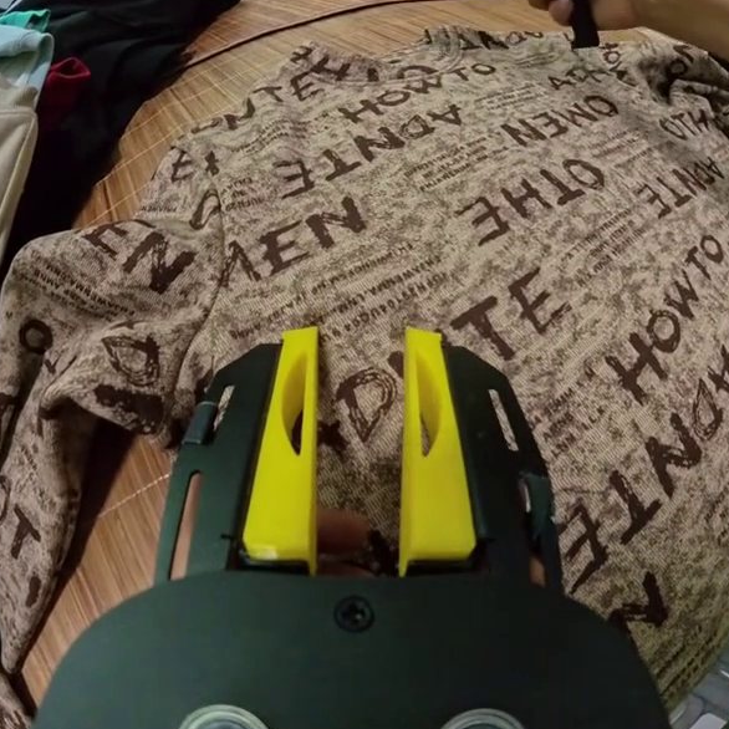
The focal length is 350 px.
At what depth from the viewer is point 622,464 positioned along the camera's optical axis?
0.569ft

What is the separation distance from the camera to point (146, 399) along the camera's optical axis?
158 mm

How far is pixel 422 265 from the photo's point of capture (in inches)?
9.08

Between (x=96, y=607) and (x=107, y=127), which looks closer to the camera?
(x=96, y=607)

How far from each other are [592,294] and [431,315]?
0.394 ft

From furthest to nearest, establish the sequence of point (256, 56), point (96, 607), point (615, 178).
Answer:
point (256, 56) > point (615, 178) > point (96, 607)

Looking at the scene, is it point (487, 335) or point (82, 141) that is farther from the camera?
point (82, 141)

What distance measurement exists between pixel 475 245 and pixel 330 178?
0.132 m

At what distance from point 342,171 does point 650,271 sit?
266 mm

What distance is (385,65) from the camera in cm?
31.6

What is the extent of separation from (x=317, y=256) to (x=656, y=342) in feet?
0.817

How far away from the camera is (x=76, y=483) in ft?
0.530

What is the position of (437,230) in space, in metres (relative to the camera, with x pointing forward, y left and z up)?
(0.240, -0.054, 0.097)

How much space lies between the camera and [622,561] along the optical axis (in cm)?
15.4

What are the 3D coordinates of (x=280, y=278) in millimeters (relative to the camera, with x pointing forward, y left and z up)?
(227, 57, 58)

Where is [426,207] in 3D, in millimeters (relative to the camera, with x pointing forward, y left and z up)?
(248, -48, 120)

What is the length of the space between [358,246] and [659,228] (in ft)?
0.889

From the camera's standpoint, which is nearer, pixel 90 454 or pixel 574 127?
pixel 90 454

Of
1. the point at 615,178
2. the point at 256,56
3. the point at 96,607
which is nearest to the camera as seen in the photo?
the point at 96,607

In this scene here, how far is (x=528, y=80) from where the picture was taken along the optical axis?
0.313 m

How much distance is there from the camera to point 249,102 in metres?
0.296

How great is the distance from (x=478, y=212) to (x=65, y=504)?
0.345 m

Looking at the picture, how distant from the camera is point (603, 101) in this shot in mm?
293
